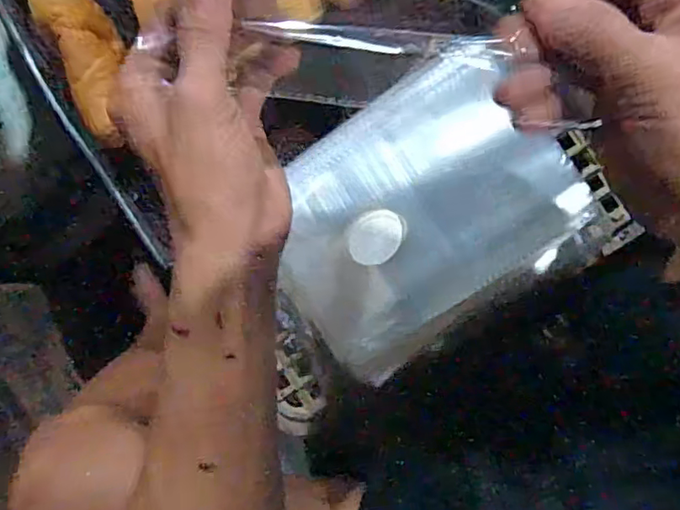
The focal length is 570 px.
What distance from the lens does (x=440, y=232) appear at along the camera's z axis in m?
0.412

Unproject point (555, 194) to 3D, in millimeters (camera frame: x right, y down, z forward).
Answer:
(148, -41, 394)

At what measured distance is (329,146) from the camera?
0.426 metres

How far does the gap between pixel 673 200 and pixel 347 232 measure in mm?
227

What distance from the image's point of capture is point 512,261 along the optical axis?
408mm

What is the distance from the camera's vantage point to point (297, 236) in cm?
42.0

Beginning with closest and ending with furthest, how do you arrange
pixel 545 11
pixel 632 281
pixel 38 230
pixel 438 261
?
pixel 545 11 → pixel 632 281 → pixel 438 261 → pixel 38 230

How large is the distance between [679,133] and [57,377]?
1.845ft

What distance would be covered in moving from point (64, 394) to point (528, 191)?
1.568ft

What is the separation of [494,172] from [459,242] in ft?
0.181

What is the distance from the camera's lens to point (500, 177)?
0.400 metres

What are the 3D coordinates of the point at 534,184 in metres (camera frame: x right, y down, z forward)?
(0.134, -0.048, 0.395)

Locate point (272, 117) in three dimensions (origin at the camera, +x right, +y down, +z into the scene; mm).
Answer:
(-49, -100, 418)

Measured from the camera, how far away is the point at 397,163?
16.04 inches

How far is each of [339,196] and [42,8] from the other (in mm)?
265

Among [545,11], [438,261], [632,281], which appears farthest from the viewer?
[438,261]

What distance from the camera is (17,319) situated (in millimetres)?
529

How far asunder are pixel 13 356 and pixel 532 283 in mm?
453

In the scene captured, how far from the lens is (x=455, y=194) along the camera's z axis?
40.6cm

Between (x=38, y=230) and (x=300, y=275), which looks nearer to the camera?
(x=300, y=275)

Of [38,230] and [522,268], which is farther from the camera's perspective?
[38,230]

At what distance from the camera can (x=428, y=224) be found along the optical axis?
0.411 m

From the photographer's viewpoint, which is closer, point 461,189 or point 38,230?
point 461,189
